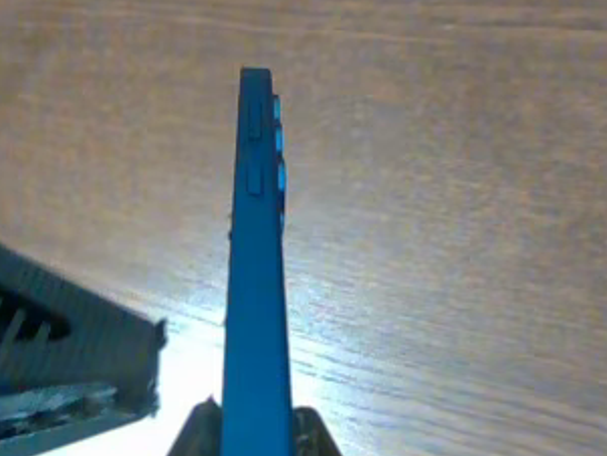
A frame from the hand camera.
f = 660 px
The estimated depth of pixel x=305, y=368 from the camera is 0.315 m.
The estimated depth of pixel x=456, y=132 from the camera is 0.255 m.
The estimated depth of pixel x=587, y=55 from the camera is 0.225 m.
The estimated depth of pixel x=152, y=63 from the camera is 0.336 m.
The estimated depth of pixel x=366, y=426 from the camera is 0.302 m.
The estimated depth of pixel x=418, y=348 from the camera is 0.280 m.
